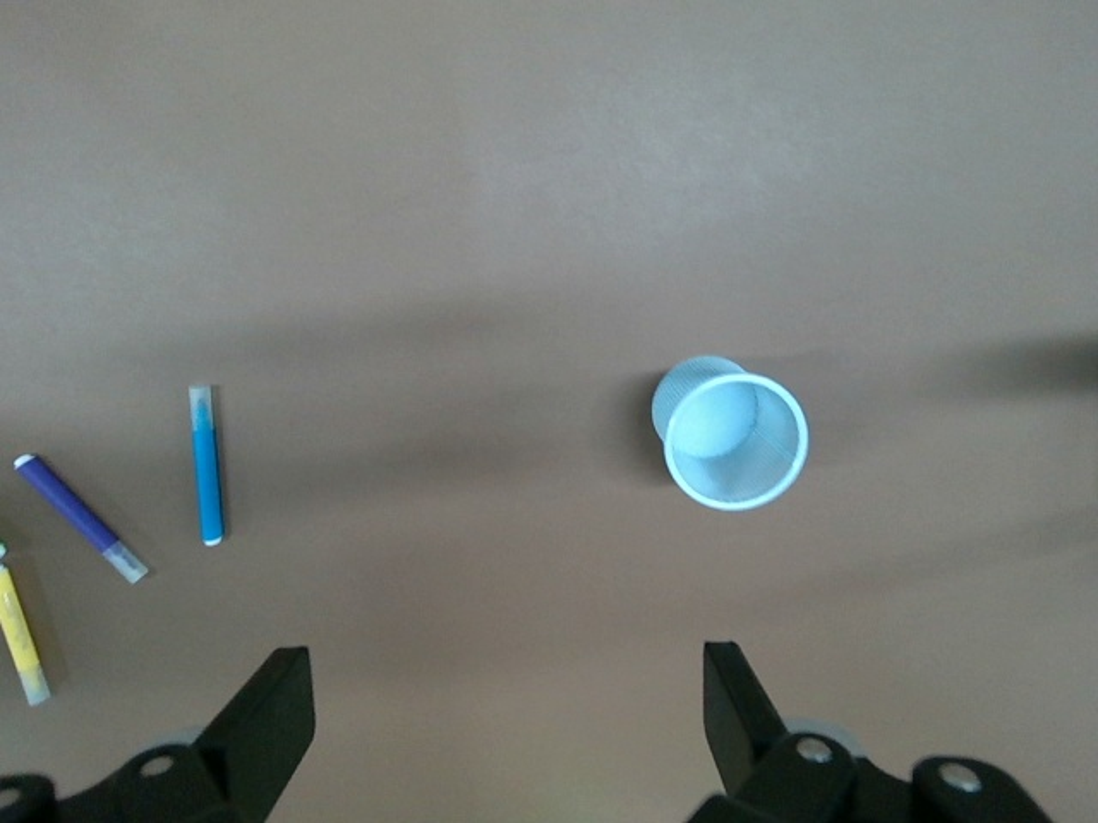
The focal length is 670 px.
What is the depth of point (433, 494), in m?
0.535
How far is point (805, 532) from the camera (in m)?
0.538
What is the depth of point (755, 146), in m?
0.461
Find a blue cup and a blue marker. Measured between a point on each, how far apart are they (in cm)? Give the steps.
Blue cup: at (729, 427), depth ≈ 50.9 cm
Blue marker: at (31, 467), depth ≈ 52.2 cm
Gap in the image plane ≈ 55.1 cm
Depth gap = 52.2 - 50.9 = 1.3 cm
Distance = sqrt(gap in the image plane^2 + depth gap^2) = sqrt(55.1^2 + 1.3^2) = 55.1 cm
